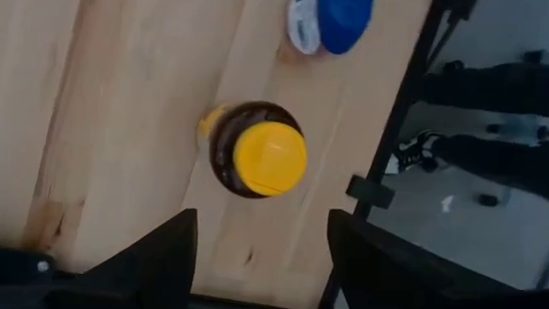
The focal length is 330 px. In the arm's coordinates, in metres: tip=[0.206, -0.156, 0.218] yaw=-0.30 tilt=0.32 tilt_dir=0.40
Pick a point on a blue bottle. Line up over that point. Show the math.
Blue bottle: pixel (331, 16)
Going straight down, the gripper lands at: (192, 156)
Offset right in the image ≈ 0.096 m
Offset up in the image ≈ 0.115 m
Image right, in the arm's axes = (cos(yaw), sin(yaw)) = (cos(-0.30), sin(-0.30)) = (0.955, -0.296)
Image up, in the arm's axes = (-sin(yaw), cos(yaw)) = (0.296, 0.955)
Move = offset right · image right + offset up · image up = 0.096 · (0.955, -0.296) + 0.115 · (0.296, 0.955) = (0.126, 0.081) m
Goal = tip + move = (0.206, -0.156) + (0.126, 0.081) = (0.332, -0.075) m
Distance to move = √(0.126² + 0.081²) = 0.150 m
Lined up already (within 0.02 m)? 0.150 ≥ 0.02, so no
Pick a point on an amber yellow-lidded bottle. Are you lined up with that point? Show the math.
Amber yellow-lidded bottle: pixel (255, 160)
Going straight down, the gripper lands at: (192, 156)
Offset right in the image ≈ 0.025 m
Offset up in the image ≈ 0.012 m
Image right, in the arm's axes = (cos(yaw), sin(yaw)) = (cos(-0.30), sin(-0.30)) = (0.955, -0.296)
Image up, in the arm's axes = (-sin(yaw), cos(yaw)) = (0.296, 0.955)
Move = offset right · image right + offset up · image up = 0.025 · (0.955, -0.296) + 0.012 · (0.296, 0.955) = (0.027, 0.004) m
Goal = tip + move = (0.206, -0.156) + (0.027, 0.004) = (0.233, -0.152) m
Distance to move = √(0.027² + 0.004²) = 0.027 m
Lined up (within 0.02 m)? 0.027 ≥ 0.02, so no
